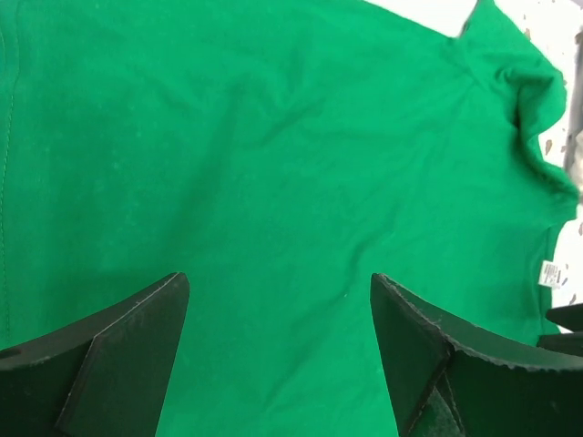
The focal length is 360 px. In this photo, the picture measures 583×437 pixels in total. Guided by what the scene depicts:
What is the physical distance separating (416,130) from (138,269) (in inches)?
10.79

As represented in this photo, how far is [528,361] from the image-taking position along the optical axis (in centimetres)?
6.1

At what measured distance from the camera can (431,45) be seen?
0.349 metres

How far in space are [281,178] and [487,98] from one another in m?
0.266

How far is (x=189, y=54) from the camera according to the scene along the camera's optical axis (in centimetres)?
24.9

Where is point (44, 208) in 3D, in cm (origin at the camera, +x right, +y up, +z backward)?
(-15.2, 0.8, -21.1)

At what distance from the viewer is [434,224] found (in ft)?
1.169

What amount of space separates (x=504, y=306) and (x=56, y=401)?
45.0 centimetres

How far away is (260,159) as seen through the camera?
0.274 meters

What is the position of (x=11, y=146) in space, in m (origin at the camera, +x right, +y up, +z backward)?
(-0.166, 0.044, -0.204)

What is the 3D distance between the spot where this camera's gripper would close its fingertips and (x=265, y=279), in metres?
0.131

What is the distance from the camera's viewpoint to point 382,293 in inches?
5.12

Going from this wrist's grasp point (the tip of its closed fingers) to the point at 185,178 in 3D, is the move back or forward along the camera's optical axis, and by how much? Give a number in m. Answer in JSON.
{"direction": "forward", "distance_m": 0.101}

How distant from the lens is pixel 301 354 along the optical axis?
0.292 meters

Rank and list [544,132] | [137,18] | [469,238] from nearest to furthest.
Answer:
[137,18]
[469,238]
[544,132]

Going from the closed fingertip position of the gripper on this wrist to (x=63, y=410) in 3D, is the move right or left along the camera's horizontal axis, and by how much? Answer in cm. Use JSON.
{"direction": "left", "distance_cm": 3.7}

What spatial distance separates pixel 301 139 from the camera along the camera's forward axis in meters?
0.289

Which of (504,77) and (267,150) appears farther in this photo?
(504,77)

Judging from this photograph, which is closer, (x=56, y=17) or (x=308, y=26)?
(x=56, y=17)

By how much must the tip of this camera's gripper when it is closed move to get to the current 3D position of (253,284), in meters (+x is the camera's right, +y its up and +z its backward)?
(-0.025, -0.024, -0.124)

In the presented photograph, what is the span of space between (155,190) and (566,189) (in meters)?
0.477

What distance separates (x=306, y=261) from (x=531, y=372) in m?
0.245

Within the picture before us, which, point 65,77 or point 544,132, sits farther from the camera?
point 544,132

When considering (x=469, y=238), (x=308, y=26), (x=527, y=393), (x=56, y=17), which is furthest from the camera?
(x=469, y=238)

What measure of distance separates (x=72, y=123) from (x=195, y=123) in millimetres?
76

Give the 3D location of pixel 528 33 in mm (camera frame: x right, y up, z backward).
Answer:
(279, 227, -423)

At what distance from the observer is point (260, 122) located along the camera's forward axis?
273 mm
